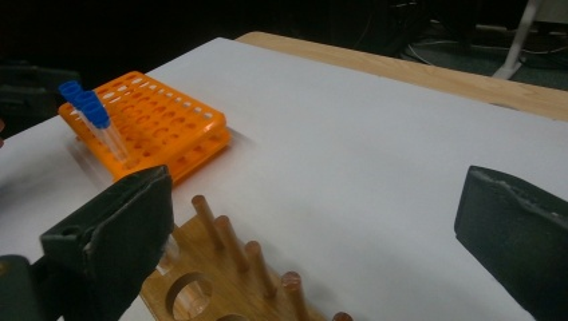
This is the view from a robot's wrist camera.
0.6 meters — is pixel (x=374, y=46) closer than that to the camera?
Nope
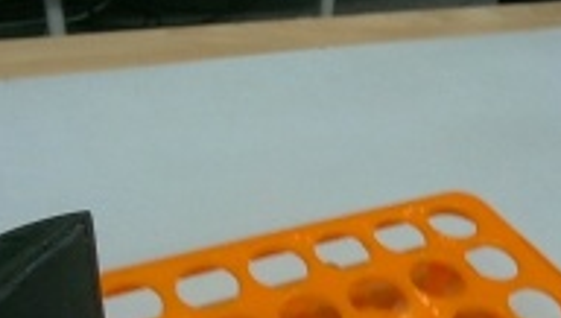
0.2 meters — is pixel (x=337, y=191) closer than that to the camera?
Nope
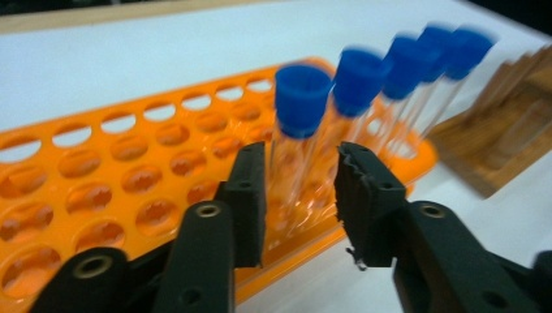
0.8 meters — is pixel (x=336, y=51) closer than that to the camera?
Yep
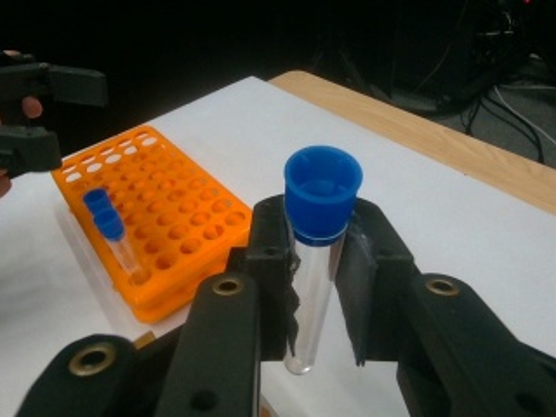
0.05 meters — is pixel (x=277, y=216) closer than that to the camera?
Nope
